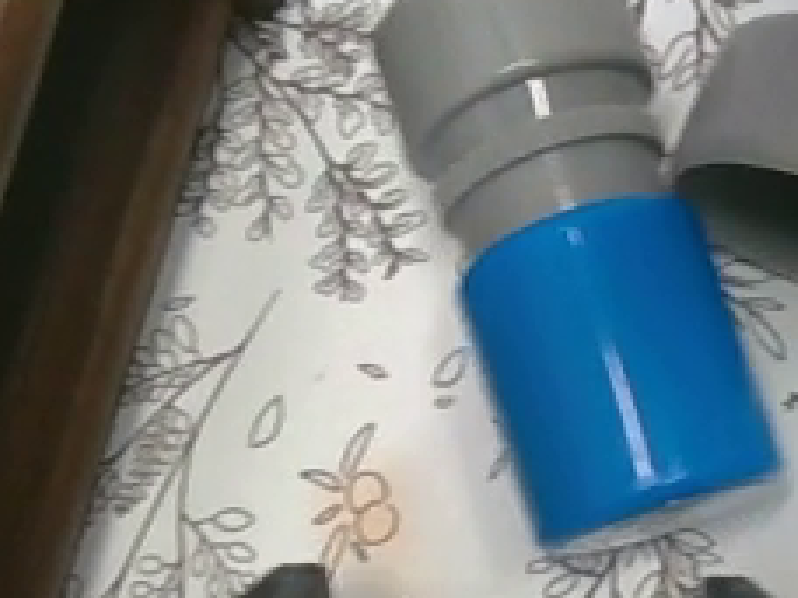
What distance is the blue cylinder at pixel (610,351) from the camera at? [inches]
Its depth is about 5.3 inches.
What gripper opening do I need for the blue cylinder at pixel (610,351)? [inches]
It measures about 1.0 inches.
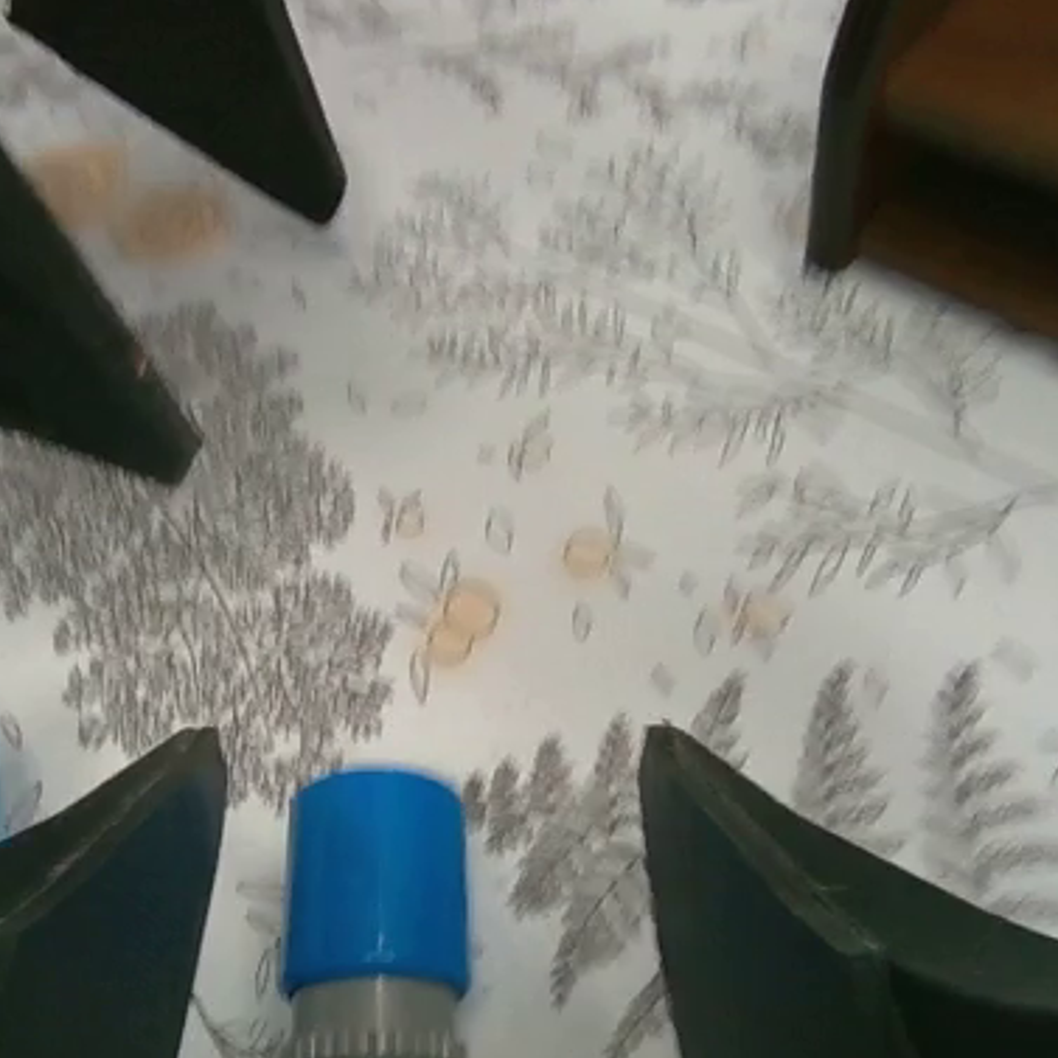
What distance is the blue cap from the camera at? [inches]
Its depth is about 5.8 inches.
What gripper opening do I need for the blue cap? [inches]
It measures about 1.0 inches.
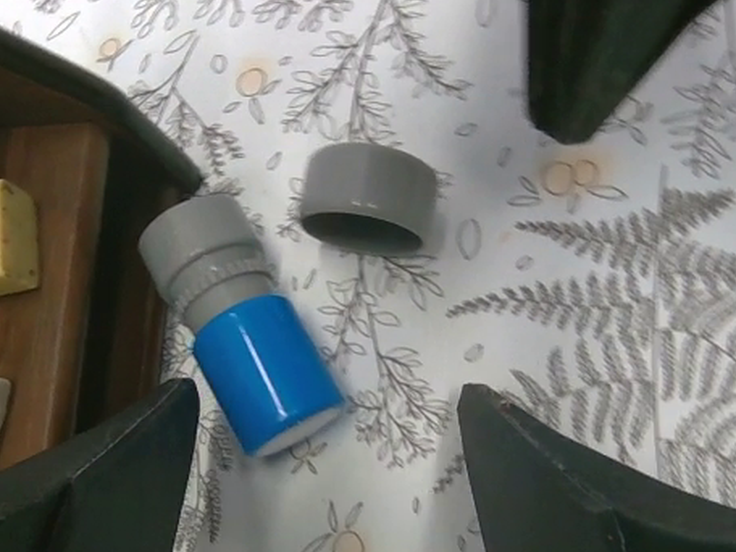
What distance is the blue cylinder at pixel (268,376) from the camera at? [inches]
Its depth is about 5.6 inches.
